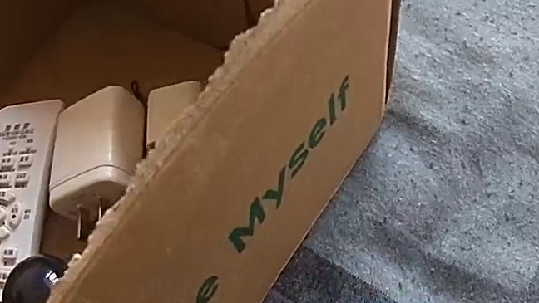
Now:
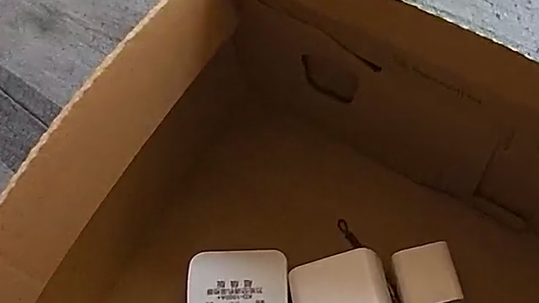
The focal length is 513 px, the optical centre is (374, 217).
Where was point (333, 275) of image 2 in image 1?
[86, 111]
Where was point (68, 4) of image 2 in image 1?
out of view
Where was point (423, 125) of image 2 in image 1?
out of view
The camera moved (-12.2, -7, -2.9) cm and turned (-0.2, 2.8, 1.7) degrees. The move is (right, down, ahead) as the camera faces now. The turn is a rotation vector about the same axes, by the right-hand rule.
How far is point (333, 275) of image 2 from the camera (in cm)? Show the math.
Match in image 1: (86, 111)
Lens distortion: too large to triangulate
Estimated depth ≈ 22.3 cm
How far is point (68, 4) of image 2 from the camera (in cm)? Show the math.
Match in image 1: out of view, so can't triangulate
Estimated depth ≈ 32.2 cm
